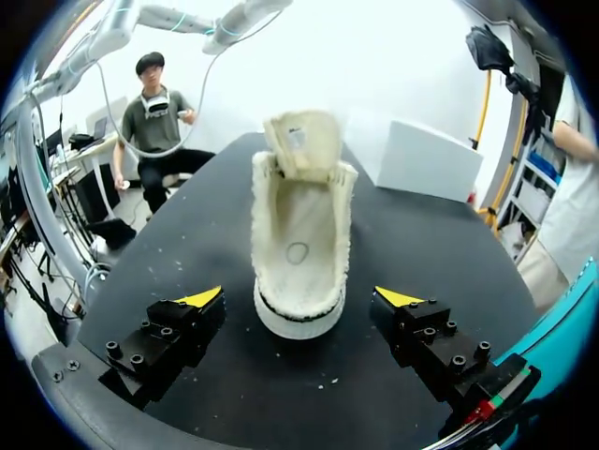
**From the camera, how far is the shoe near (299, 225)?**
24.4 cm.

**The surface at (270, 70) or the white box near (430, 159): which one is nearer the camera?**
The white box near (430, 159).

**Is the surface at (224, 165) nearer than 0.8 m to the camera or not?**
Yes.

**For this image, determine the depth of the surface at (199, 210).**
26.6 cm.

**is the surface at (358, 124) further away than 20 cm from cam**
Yes.

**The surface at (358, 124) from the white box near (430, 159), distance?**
23.9 cm.

